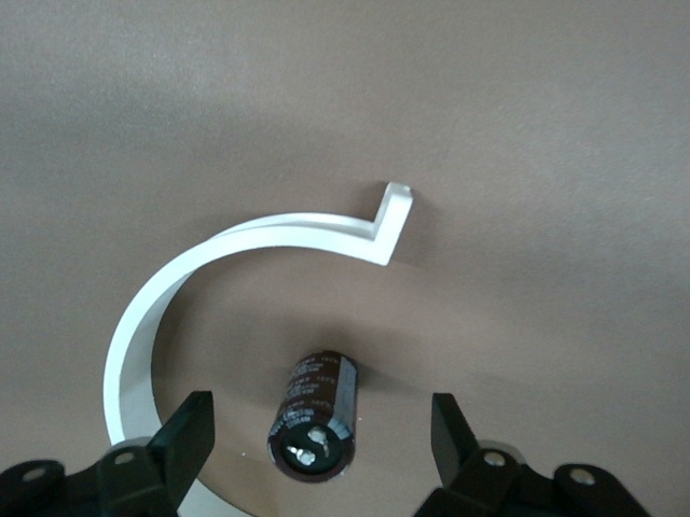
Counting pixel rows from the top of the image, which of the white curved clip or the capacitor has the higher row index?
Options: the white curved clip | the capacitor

the capacitor

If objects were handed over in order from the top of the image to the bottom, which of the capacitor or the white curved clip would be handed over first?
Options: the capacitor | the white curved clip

the white curved clip

